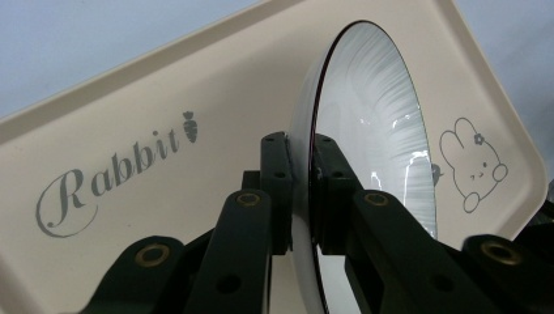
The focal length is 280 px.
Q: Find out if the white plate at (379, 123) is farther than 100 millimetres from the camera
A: Yes
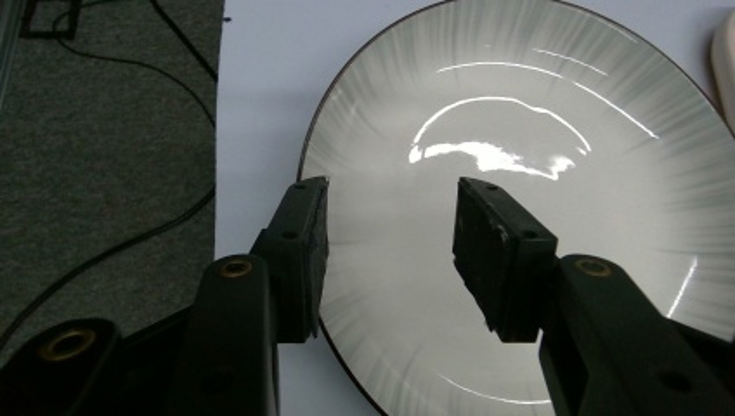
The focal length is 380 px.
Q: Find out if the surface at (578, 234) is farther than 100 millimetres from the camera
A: Yes
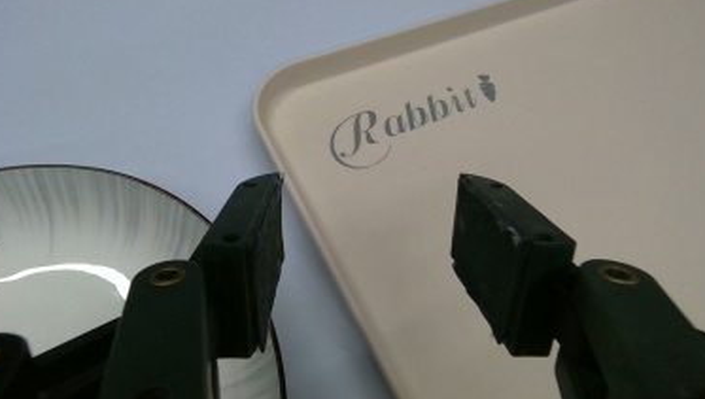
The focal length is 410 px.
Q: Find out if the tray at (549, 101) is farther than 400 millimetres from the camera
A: No
